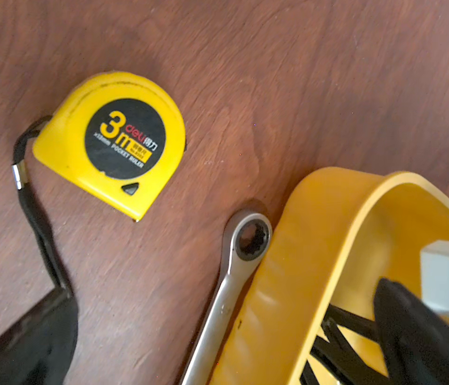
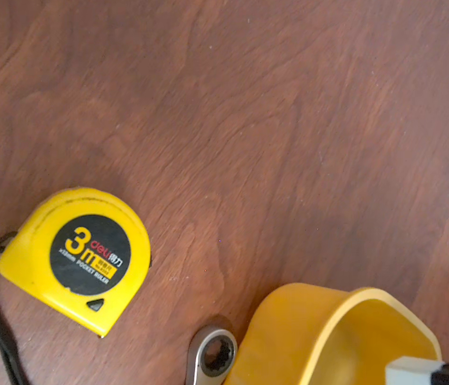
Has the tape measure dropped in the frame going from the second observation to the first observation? no
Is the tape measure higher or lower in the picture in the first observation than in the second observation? higher
